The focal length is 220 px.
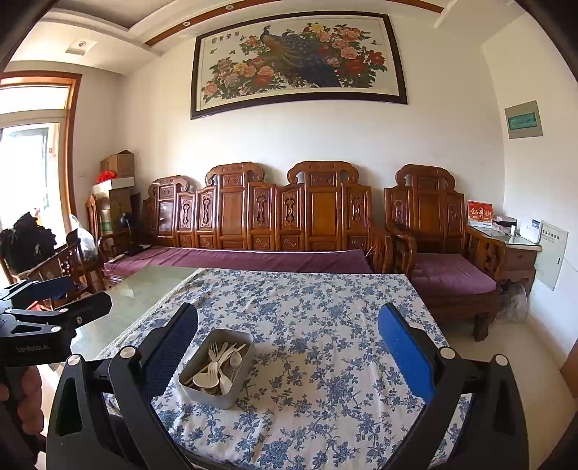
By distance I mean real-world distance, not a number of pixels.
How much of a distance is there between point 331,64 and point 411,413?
2005mm

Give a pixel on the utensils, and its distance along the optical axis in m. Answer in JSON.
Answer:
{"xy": [217, 365], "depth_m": 0.433}

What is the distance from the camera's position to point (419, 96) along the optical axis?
1239 millimetres

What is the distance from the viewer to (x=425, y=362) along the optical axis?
6.5cm

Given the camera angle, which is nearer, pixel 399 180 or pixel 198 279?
pixel 198 279

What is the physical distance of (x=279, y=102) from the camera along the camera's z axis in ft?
4.889

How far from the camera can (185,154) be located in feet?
5.742

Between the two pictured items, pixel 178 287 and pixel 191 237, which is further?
pixel 191 237

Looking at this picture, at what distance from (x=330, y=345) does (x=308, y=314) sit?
0.520ft

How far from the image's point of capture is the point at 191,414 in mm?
324

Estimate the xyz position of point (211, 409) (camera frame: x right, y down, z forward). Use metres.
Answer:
(-0.157, 0.341, 0.347)

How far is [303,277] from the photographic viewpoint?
94.4 cm

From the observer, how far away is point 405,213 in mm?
1453

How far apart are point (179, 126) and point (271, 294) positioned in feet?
5.951

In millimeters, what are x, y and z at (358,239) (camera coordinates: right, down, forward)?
(502, -35, 1535)

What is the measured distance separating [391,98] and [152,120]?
2.207 metres

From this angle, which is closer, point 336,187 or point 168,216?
point 336,187

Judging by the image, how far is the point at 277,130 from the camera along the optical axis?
5.127 ft
